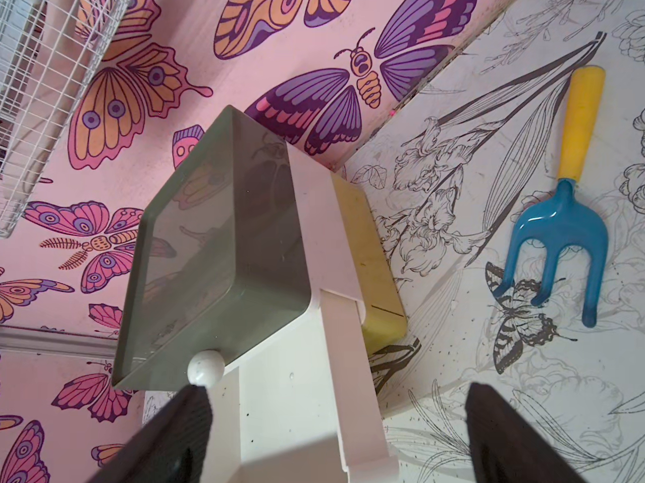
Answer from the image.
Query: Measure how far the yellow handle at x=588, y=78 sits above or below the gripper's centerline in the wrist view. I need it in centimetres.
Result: 5.2 up
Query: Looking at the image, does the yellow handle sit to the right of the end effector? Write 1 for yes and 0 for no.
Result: 1
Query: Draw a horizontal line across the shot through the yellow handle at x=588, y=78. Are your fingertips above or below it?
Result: below
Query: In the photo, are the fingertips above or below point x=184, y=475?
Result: above
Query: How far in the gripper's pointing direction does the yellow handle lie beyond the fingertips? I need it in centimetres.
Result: 25.9
